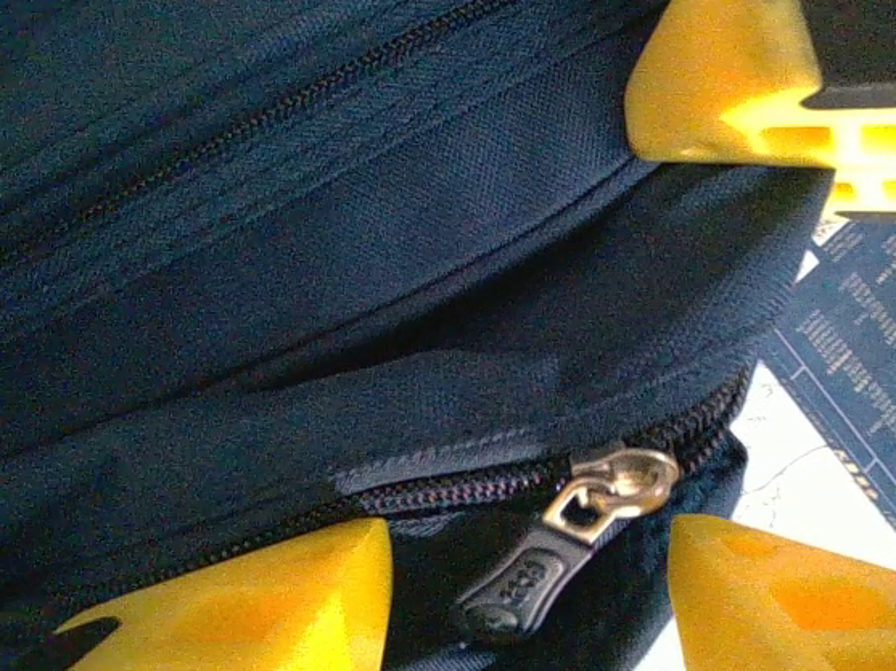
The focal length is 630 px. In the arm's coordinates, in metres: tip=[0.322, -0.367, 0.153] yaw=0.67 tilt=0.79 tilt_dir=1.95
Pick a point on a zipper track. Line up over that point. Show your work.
Zipper track: pixel (388, 55)
Where the gripper would land: (529, 543)
Gap right in the image ≈ -0.025 m
Gap up in the image ≈ 0.081 m
Image right, in the arm's axes = (cos(yaw), sin(yaw)) = (cos(0.67), sin(0.67)) = (0.784, 0.621)
Image up, in the arm's axes = (-sin(yaw), cos(yaw)) = (-0.621, 0.784)
Move = gap right × image right + gap up × image up = -0.025 × (0.784, 0.621) + 0.081 × (-0.621, 0.784) = (-0.070, 0.048) m
Goal = tip + move = (0.322, -0.367) + (-0.070, 0.048) = (0.252, -0.319) m
Length of the move = √((-0.070)² + 0.048²) = 0.085 m
Lined up before moving (within 0.02 m)? 0.085 ≥ 0.02, so no
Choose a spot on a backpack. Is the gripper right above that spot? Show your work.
Backpack: pixel (345, 258)
Where the gripper would land: (529, 543)
Gap right in the image ≈ -0.030 m
Gap up in the image ≈ 0.048 m
Image right, in the arm's axes = (cos(yaw), sin(yaw)) = (cos(0.67), sin(0.67)) = (0.784, 0.621)
Image up, in the arm's axes = (-sin(yaw), cos(yaw)) = (-0.621, 0.784)
Move = gap right × image right + gap up × image up = -0.030 × (0.784, 0.621) + 0.048 × (-0.621, 0.784) = (-0.053, 0.019) m
Goal = tip + move = (0.322, -0.367) + (-0.053, 0.019) = (0.269, -0.348) m
Length of the move = √((-0.053)² + 0.019²) = 0.056 m
Lined up (within 0.02 m)? 0.056 ≥ 0.02, so no
